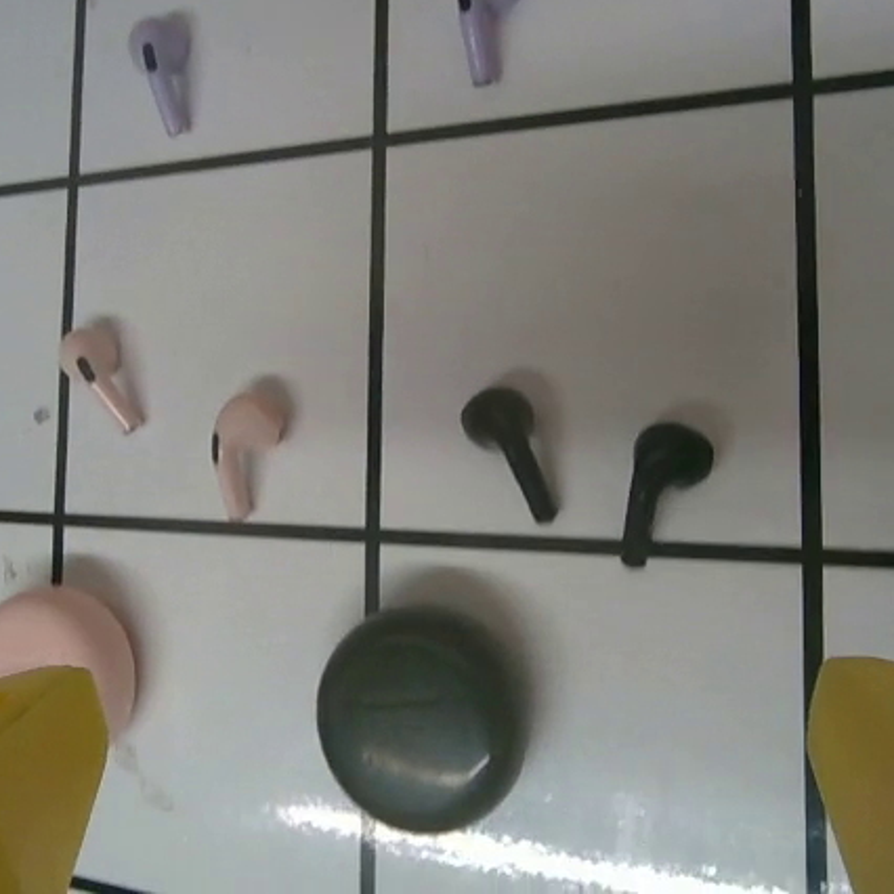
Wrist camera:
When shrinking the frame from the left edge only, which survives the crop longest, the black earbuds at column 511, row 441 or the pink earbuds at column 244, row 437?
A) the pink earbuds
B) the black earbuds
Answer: B)
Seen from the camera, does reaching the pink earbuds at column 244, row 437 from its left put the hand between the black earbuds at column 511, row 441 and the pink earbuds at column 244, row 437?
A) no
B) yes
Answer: A)
